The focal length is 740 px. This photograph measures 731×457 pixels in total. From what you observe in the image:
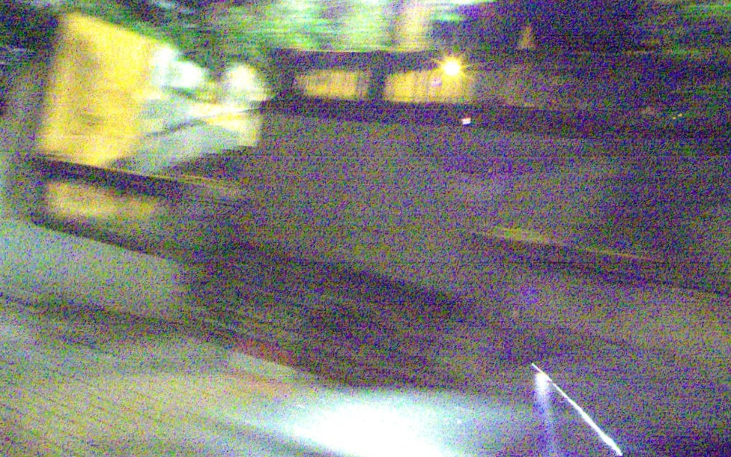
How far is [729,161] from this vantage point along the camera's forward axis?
815 cm

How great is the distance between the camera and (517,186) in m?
9.98

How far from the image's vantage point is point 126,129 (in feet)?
40.6

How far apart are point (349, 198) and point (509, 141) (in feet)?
10.2

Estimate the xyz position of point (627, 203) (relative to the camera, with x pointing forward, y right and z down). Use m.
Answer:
(8.96, 3.30, -0.32)

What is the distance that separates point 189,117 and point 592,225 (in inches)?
368

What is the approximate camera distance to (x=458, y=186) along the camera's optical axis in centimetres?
1062

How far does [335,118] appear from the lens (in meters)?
12.2

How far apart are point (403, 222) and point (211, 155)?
640 centimetres

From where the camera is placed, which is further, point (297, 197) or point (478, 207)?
point (297, 197)

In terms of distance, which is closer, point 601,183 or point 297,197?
point 601,183

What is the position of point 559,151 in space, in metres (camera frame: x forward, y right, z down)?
(9.41, 2.53, -0.97)

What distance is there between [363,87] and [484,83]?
2.53 m

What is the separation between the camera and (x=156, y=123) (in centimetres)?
1473

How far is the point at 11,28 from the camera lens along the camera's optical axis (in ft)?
66.1

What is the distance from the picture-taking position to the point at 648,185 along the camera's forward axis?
8.78m

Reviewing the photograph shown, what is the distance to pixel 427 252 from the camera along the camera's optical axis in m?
10.9

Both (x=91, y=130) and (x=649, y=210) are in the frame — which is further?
(x=91, y=130)

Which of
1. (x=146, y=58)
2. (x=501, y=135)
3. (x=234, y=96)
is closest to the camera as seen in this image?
(x=501, y=135)

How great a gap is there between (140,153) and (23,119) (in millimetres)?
2612

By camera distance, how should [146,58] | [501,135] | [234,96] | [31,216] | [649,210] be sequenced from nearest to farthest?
[649,210] < [501,135] < [31,216] < [146,58] < [234,96]

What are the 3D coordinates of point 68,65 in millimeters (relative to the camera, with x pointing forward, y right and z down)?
(11567, -4196, -2254)

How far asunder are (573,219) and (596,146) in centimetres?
95
